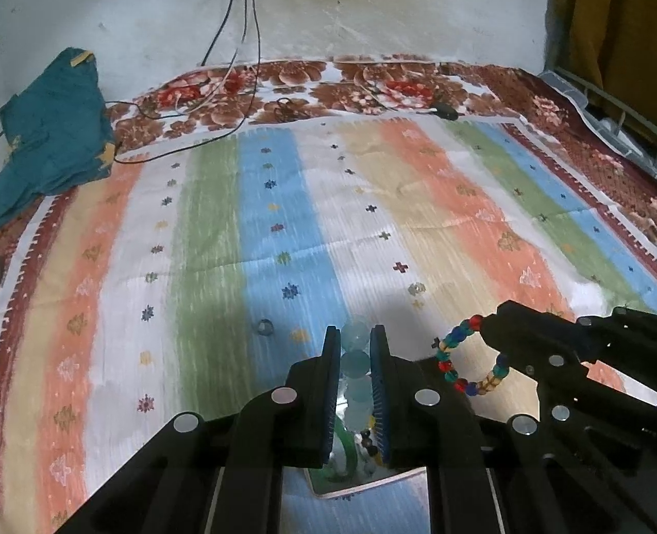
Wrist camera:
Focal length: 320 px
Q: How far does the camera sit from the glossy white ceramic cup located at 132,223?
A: Not in the image
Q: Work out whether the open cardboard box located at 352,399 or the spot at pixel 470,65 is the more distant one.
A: Not in this picture
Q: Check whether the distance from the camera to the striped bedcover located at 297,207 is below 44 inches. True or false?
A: True
